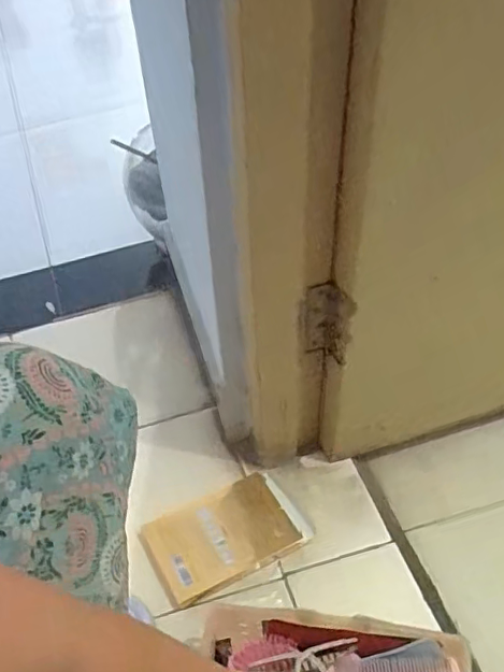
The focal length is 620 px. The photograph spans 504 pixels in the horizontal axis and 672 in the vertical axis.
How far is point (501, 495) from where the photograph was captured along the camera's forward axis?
86.9 centimetres

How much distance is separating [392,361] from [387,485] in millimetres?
211

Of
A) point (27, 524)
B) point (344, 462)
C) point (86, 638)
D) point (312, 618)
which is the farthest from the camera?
point (344, 462)

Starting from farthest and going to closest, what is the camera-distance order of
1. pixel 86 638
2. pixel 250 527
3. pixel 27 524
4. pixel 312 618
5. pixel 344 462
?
pixel 344 462 → pixel 250 527 → pixel 312 618 → pixel 27 524 → pixel 86 638

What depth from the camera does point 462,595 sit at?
2.557 feet

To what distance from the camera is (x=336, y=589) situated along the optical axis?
758 millimetres

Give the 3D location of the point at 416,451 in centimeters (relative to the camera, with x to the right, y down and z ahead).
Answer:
(24.3, 18.0, 92.4)

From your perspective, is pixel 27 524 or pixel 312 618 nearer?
pixel 27 524

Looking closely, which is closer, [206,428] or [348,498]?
[348,498]

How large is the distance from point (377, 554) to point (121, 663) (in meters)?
0.548

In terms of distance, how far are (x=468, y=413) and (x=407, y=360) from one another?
0.590 feet

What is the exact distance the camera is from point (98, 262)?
123.9cm

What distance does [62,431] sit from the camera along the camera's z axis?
0.378m

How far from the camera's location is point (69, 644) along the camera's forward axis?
27.8 cm

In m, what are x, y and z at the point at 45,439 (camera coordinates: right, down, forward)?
(-0.126, 0.065, 0.367)

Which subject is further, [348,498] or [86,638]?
[348,498]

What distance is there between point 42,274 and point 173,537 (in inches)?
26.11

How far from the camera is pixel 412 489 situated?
2.890 feet

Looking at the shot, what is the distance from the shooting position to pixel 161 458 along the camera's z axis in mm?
914

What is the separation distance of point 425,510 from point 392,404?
0.167 m

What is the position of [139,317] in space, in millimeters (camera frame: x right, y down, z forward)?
(-196, -20, 1079)

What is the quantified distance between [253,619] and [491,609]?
0.353 meters

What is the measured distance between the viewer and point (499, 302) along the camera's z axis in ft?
2.446
